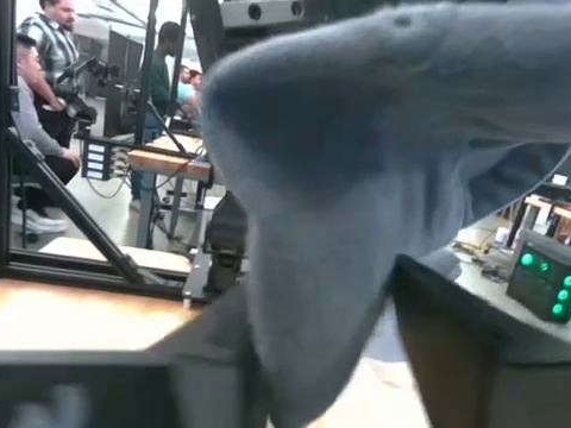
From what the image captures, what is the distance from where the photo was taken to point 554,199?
11.036ft

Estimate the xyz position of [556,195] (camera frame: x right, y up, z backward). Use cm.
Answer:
(243.4, 16.6, -337.8)

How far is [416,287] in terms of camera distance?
0.279 feet

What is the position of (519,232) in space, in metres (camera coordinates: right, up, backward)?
(2.045, -0.161, -3.304)

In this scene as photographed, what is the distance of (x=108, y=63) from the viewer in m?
2.37

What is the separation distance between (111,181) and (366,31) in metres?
2.49

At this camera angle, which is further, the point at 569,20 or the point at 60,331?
the point at 60,331

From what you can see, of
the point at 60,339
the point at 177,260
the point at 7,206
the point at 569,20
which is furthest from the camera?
the point at 177,260

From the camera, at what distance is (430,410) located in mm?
79

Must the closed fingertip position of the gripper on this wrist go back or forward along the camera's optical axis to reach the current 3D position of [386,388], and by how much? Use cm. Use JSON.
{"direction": "forward", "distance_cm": 42.0}

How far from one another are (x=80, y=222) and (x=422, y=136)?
66.3 centimetres

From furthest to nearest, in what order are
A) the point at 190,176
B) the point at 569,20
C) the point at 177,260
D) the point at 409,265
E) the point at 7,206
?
1. the point at 190,176
2. the point at 177,260
3. the point at 7,206
4. the point at 409,265
5. the point at 569,20

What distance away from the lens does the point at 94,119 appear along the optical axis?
2307mm

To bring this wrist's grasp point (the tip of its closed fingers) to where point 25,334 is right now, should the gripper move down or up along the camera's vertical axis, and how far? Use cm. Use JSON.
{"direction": "down", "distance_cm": 13.9}

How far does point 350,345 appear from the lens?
8.4 cm

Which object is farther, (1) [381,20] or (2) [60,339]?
(2) [60,339]

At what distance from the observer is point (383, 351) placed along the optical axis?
21.97 inches

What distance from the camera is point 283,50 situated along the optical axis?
0.209 feet

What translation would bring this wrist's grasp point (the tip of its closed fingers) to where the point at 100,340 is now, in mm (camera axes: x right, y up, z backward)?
(-262, -152, -417)

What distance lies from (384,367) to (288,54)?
0.57 meters

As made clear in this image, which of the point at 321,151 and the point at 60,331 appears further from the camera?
the point at 60,331

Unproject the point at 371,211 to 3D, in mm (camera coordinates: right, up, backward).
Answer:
(18, 1, -80)

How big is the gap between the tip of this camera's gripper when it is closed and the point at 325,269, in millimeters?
33

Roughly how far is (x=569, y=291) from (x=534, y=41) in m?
3.41

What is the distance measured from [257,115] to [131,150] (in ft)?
8.05

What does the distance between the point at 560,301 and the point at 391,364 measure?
2.90 meters

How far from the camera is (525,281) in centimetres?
300.6
